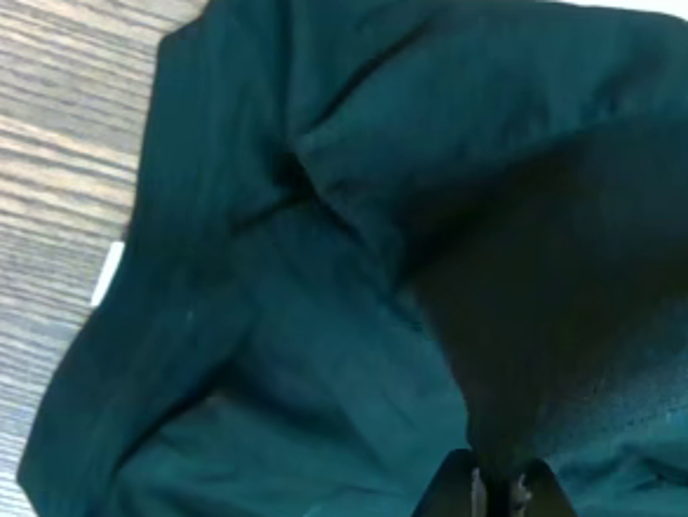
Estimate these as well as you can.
Distance of point x=205, y=499 from the lens (inches)? -> 12.0 inches
Can you tell how far point x=315, y=71 is from the camera (inches)? -> 10.9 inches
Can you tell how far point x=304, y=428 is from the camera (inches)? -> 11.6 inches
Looking at this photo, what's the depth of point x=665, y=468 (inches)? -> 12.0 inches
Camera distance of point x=435, y=403 (inches)? -> 11.5 inches
Camera distance of point x=102, y=337 (inches)? -> 11.9 inches
Could you estimate how far point x=426, y=151 is from the camera (inches)? -> 10.9 inches
